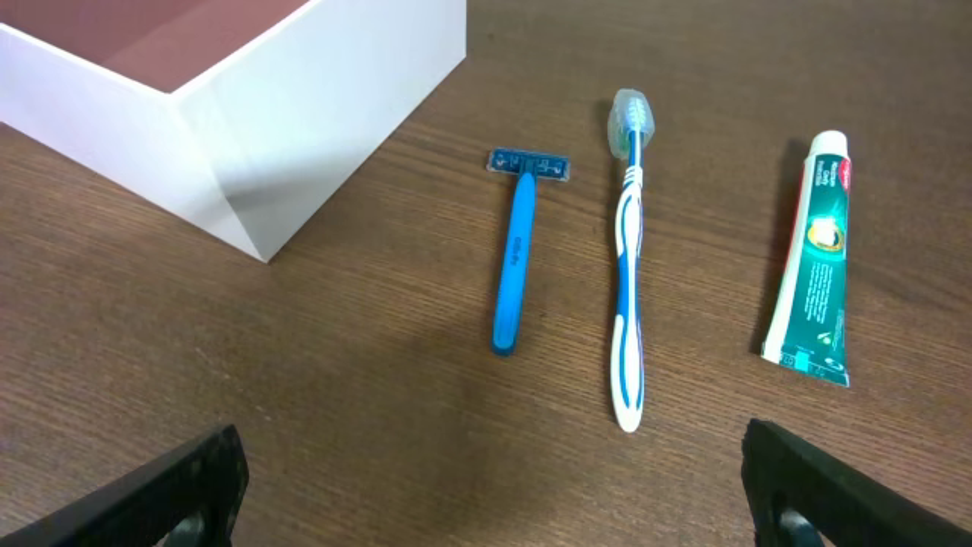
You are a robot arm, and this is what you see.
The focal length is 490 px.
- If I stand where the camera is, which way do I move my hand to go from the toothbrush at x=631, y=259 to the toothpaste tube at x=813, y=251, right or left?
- Right.
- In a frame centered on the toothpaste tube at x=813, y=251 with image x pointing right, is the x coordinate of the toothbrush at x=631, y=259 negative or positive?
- Negative.
